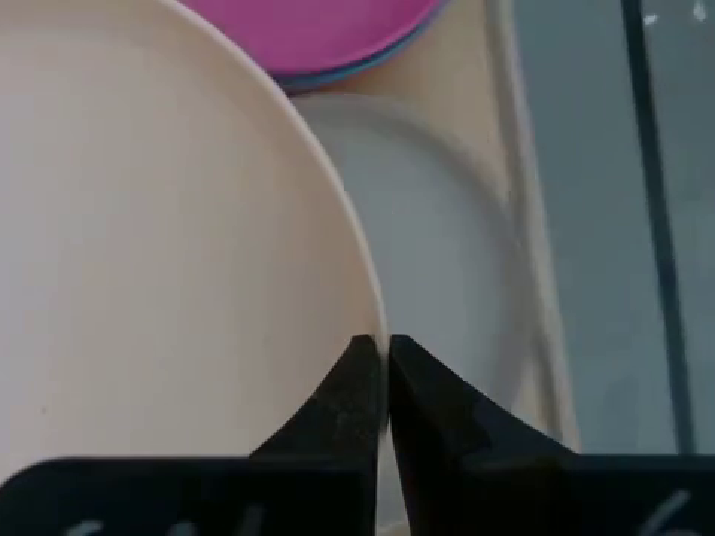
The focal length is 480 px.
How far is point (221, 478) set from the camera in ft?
0.115

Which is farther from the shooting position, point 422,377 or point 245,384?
point 245,384

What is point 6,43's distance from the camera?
11.5 centimetres

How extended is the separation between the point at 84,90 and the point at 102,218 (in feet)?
0.105

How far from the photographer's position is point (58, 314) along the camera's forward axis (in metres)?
0.126

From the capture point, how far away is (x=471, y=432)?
6.5 centimetres

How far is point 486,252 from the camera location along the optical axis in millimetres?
240

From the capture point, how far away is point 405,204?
233mm

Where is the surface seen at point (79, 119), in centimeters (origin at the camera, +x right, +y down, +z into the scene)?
(-7.0, -3.7, 12.0)

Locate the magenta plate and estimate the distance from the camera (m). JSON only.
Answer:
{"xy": [344, 32], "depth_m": 0.199}

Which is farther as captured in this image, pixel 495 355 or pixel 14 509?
pixel 495 355

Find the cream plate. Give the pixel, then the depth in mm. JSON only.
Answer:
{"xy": [93, 268], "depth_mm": 126}

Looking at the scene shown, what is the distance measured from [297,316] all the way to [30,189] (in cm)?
7.7

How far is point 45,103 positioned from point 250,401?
0.300 feet

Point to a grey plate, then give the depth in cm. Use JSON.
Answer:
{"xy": [441, 240], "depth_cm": 23.8}

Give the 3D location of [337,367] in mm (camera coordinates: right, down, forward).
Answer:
(-4, 18, 88)

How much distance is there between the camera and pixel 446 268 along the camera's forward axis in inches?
9.45

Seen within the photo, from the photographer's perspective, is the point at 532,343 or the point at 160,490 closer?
the point at 160,490

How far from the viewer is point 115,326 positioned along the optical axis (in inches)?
4.99

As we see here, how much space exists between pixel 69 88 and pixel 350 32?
0.390ft
